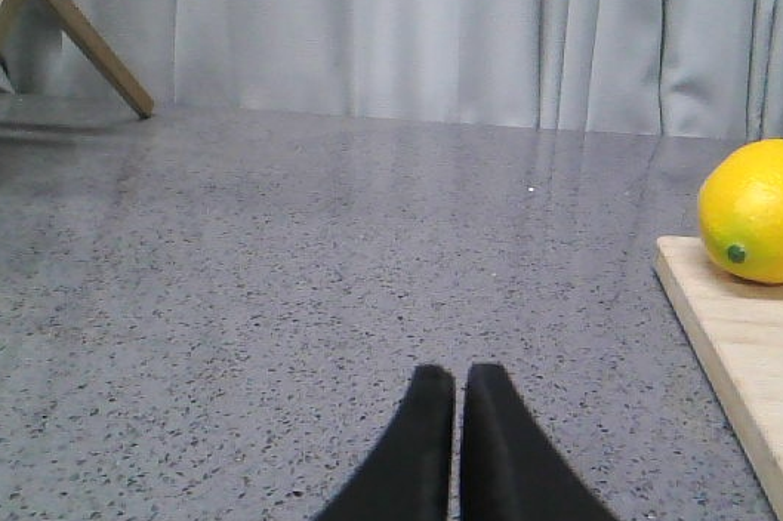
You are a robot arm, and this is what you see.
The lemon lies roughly two hundred sixty-five millimetres from the fingertips.
